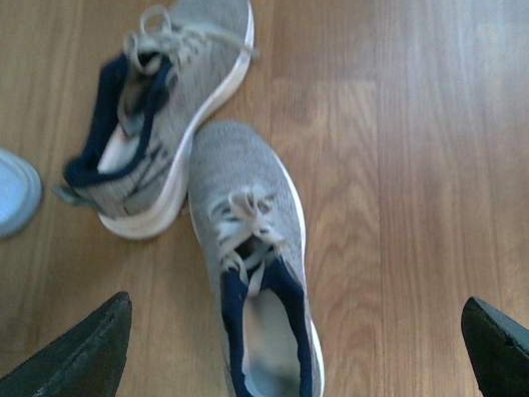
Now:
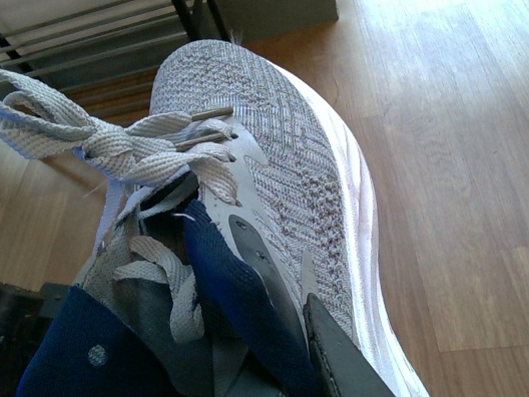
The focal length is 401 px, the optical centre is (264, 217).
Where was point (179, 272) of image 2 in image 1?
moved
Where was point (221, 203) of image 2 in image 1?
moved
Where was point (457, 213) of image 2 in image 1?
[451, 62]
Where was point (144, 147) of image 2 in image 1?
moved
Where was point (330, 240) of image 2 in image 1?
moved
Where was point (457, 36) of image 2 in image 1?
out of view
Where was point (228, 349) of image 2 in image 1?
on the gripper
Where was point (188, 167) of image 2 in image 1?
moved
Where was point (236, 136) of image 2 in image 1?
moved
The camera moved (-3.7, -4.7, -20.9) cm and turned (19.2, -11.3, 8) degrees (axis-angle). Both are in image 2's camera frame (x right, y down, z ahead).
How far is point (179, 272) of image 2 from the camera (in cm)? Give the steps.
Same point in image 1: it moved, so can't triangulate
Depth by eye ≈ 10.7 cm
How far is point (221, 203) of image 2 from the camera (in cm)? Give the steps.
Same point in image 1: it moved, so can't triangulate
Depth by eye ≈ 9.9 cm
